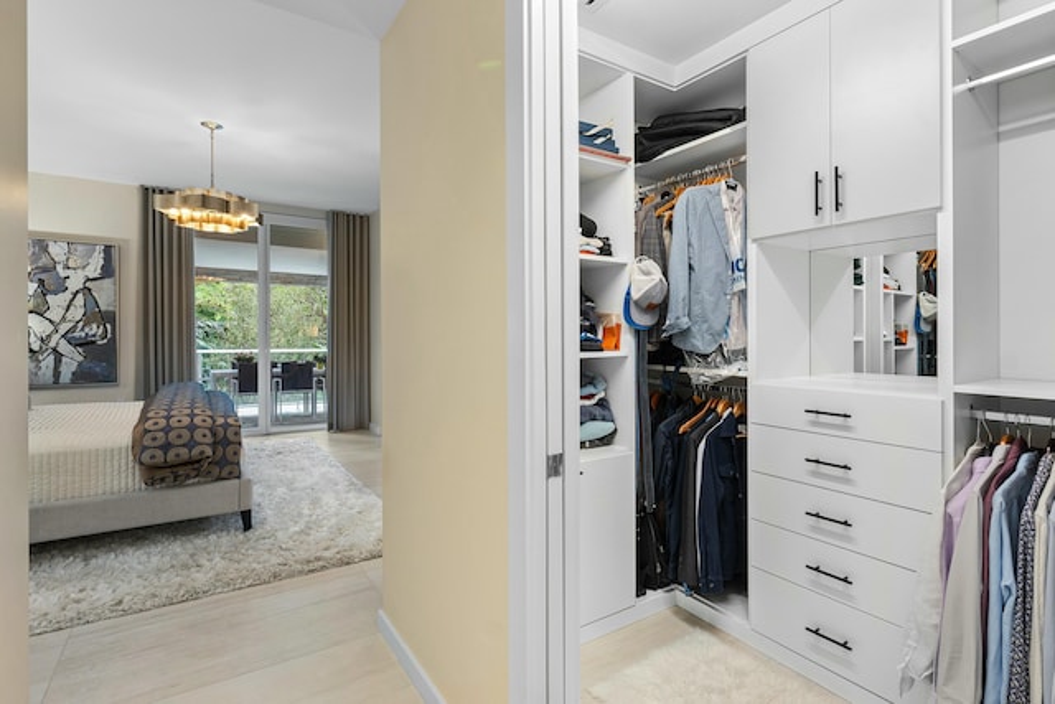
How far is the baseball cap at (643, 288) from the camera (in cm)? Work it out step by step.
Edge pixels: (648, 257), (637, 330)
Physical size ≈ 30.8 cm
Apparent size = √((648 - 637)² + (330 - 257)²) = 74 px
Focal length ≈ 520 px
Distance from the camera = focal length · physical size / apparent size = 520 · 30.8 / 74 = 216.4 cm
